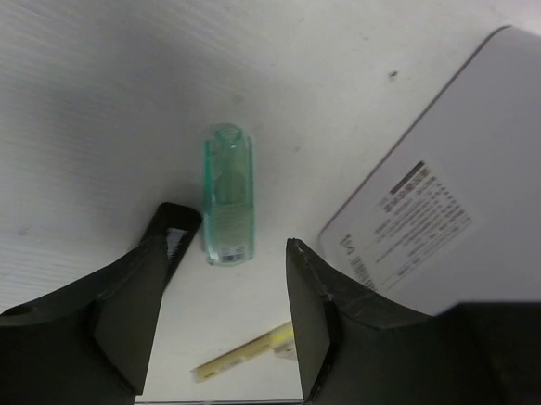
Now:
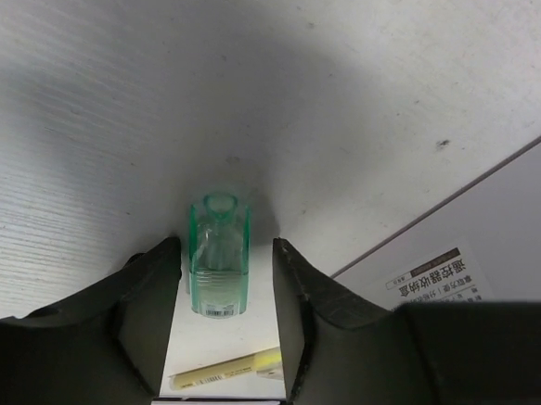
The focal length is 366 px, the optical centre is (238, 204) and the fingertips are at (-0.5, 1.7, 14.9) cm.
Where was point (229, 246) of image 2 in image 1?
[238, 175]
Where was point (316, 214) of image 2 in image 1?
[308, 151]
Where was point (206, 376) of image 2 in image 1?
[228, 361]
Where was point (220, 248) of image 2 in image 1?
[231, 177]
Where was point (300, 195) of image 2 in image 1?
[292, 131]
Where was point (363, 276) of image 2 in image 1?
[355, 210]
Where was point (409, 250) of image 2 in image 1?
[387, 176]
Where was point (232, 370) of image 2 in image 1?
[252, 350]
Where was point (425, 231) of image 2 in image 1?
[396, 158]
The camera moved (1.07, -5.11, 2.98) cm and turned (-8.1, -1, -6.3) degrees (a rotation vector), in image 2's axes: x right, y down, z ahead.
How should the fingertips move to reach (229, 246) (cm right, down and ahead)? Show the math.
Match in image 1: (238, 175)
Lens distortion: small
Corrected for the turn = (238, 175) rotated by (8.1, 1, 6.3) degrees = (251, 123)
Parallax in y = 123 − 246 = -123 px
Pixels from centre = 123 − 204 = -81 px
Depth = (focal length × move down − pixels from centre × move ahead) / parallax = (366 × (-5.11) − (-81) × 2.98) / (-123) = (-1870.26 − (-241.38)) / (-123) = -1628.88 / (-123) = 13.2 cm
Right of the camera = (x − centre x) × depth / focal length = (229 − 238) × 13.2 / 366 = -0.3 cm
Down from the camera = (y − centre y) × depth / focal length = (246 − 204) × 13.2 / 366 = 1.5 cm
Offset = (right, down, depth) − fingertips = (-0.3, 1.5, 13.2) − (-0.5, 1.7, 14.9) = (0.2, -0.2, -1.7) cm
Between the fingers? maybe
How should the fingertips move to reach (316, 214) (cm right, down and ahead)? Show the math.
Match in image 1: (308, 151)
Lens distortion: small
Corrected for the turn = (308, 151) rotated by (8.1, 1, 6.3) degrees = (325, 105)
Parallax in y = 105 − 214 = -109 px
Pixels from centre = 105 − 204 = -99 px
Depth = (focal length × move down − pixels from centre × move ahead) / parallax = (366 × (-5.11) − (-99) × 2.98) / (-109) = (-1870.26 − (-295.02)) / (-109) = -1575.24 / (-109) = 14.5 cm
Right of the camera = (x − centre x) × depth / focal length = (316 − 238) × 14.5 / 366 = 3.1 cm
Down from the camera = (y − centre y) × depth / focal length = (214 − 204) × 14.5 / 366 = 0.4 cm
Offset = (right, down, depth) − fingertips = (3.1, 0.4, 14.5) − (-0.5, 1.7, 14.9) = (3.6, -1.3, -0.4) cm
Between the fingers? maybe
